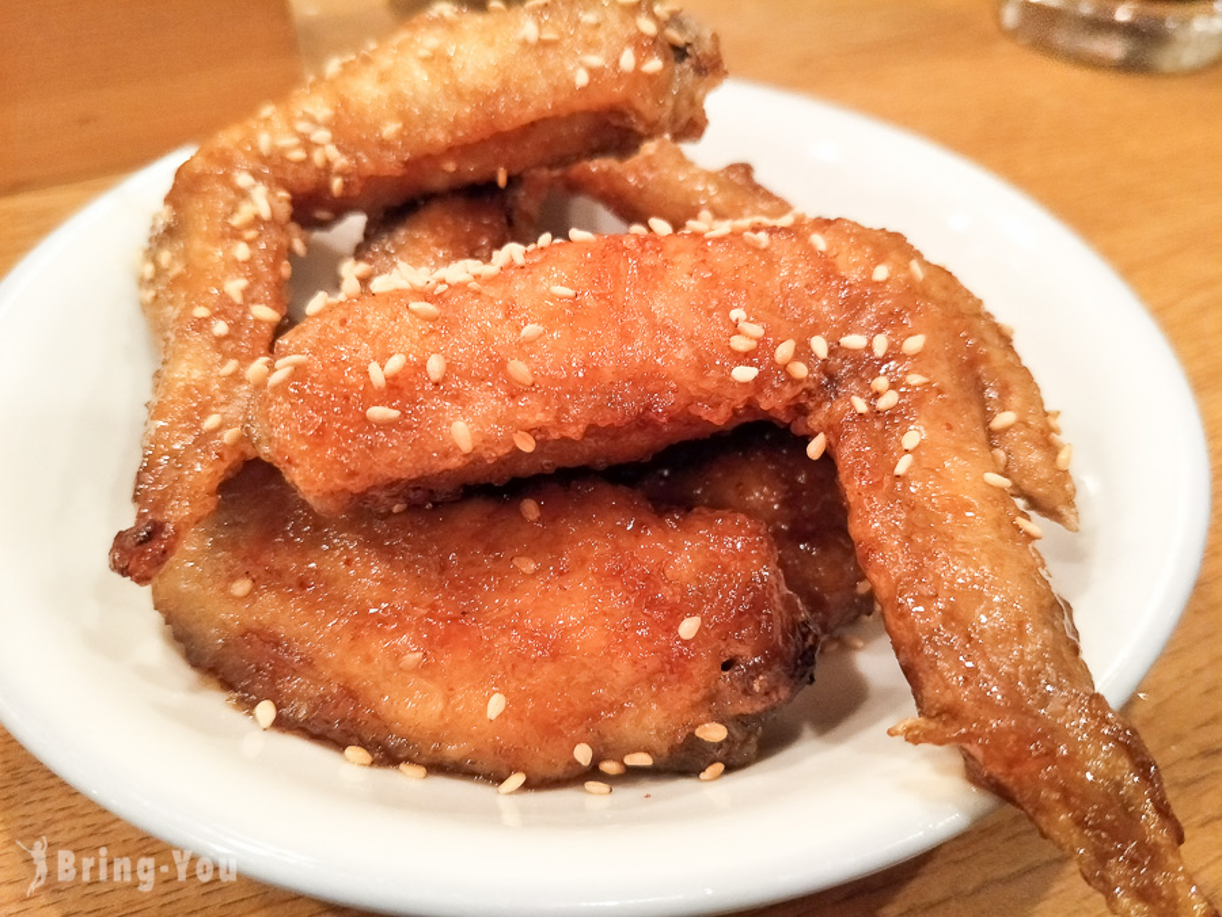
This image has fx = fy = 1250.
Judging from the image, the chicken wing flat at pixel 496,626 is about 0.08 m long.
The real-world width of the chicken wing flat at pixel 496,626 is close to 0.03 m.
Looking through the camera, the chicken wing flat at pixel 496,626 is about 0.15 m away.
